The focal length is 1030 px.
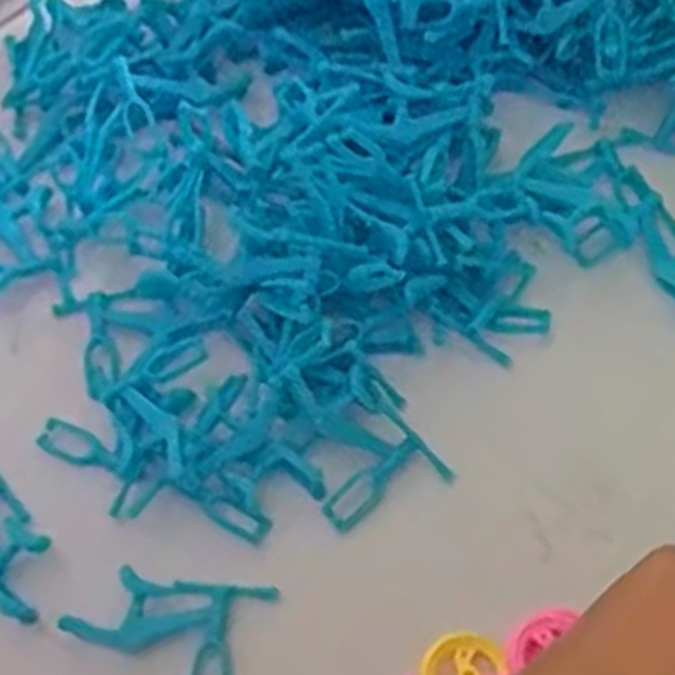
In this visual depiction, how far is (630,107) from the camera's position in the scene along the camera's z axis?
0.404 metres

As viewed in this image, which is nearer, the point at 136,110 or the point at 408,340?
the point at 408,340

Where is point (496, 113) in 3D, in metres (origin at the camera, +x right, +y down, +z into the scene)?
(0.063, -0.088, 0.408)

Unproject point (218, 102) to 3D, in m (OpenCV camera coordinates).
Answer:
(-0.045, -0.091, 0.418)

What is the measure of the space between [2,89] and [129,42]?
6.0cm

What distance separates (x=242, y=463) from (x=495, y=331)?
0.100 meters

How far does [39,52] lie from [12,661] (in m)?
0.248

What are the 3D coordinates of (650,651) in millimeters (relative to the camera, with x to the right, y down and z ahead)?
(69, 70, 219)

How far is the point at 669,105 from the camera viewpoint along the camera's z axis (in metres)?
0.397

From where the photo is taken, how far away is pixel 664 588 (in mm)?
232

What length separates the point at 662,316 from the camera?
362 mm

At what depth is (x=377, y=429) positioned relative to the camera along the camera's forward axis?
358 millimetres

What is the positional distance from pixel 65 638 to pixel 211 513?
0.060 meters

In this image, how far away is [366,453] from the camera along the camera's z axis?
357 mm

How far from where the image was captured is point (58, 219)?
16.28 inches

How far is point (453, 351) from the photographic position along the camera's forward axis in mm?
365

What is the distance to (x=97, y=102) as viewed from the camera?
41.6 cm

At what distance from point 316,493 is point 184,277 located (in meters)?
0.090

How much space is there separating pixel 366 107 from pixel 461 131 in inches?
1.53
